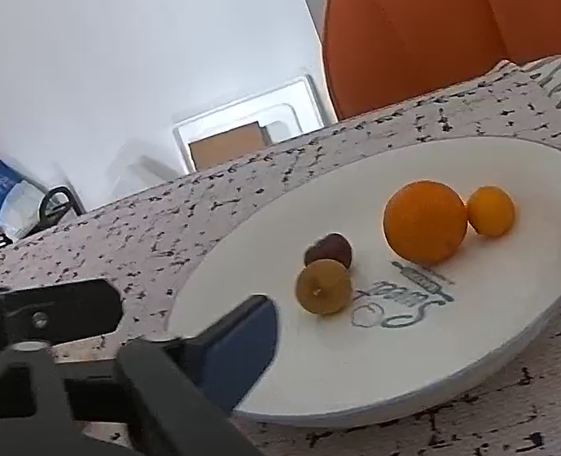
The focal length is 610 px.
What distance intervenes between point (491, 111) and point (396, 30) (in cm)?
34.1

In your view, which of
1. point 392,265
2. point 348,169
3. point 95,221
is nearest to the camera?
point 392,265

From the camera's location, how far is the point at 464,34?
0.741m

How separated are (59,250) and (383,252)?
0.388 meters

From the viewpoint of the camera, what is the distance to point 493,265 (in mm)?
268

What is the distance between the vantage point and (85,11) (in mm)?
1778

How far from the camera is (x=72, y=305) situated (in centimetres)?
18.7

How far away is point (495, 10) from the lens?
0.741 meters

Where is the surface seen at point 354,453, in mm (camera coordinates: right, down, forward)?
(25, 86, 220)

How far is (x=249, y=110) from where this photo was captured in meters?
1.816

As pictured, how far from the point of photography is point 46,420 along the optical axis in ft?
0.241

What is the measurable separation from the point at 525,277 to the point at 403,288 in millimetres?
63

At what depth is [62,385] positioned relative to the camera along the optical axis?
0.278 feet

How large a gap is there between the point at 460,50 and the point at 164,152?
1.357m

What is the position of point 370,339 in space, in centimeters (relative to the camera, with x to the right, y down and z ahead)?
(3.9, 5.0, 26.8)

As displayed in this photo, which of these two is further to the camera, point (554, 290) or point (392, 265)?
point (392, 265)

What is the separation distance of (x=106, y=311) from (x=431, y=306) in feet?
0.478

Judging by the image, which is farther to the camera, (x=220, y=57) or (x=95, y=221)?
(x=220, y=57)

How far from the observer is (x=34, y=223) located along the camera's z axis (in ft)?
6.393

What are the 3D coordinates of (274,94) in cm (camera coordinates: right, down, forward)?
(-2.3, -39.4, 178.4)

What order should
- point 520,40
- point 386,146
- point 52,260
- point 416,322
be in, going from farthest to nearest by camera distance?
point 520,40 → point 52,260 → point 386,146 → point 416,322

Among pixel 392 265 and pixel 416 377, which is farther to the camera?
pixel 392 265

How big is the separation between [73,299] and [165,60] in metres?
1.731
